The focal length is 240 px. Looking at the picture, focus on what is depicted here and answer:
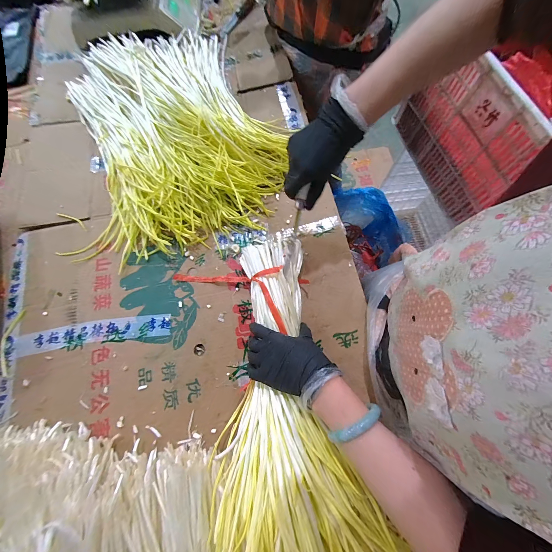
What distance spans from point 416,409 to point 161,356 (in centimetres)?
38.9

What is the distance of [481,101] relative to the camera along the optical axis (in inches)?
22.87

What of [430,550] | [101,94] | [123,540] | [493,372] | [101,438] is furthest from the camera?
[101,94]

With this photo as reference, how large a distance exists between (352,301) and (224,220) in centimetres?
29.9

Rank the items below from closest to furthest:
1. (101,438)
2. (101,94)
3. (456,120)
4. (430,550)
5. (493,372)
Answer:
(493,372)
(430,550)
(101,438)
(101,94)
(456,120)

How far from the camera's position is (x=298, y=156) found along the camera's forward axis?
0.34m

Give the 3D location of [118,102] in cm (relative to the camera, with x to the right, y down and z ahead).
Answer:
(-35.2, -38.7, 53.4)

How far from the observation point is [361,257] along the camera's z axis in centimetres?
124.4

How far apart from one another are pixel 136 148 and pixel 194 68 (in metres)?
0.29

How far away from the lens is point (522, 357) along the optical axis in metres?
0.14

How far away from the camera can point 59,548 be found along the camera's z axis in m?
0.27

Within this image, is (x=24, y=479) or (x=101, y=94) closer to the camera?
(x=24, y=479)

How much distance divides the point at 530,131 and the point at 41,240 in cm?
103.5

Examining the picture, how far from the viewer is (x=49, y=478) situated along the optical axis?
296 mm

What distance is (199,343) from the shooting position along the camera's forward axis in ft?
1.41

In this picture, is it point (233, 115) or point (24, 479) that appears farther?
point (233, 115)

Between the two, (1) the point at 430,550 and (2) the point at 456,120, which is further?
(2) the point at 456,120

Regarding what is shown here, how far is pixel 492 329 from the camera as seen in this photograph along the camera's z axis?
0.16 m

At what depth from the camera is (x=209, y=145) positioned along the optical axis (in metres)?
0.47

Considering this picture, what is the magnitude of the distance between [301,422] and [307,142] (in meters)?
0.39

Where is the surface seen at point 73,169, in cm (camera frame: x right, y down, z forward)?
(-46.5, -24.3, 54.9)

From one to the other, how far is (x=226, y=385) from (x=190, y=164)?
41.7cm

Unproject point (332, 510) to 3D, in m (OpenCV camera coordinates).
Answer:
(0.067, 0.279, 0.285)
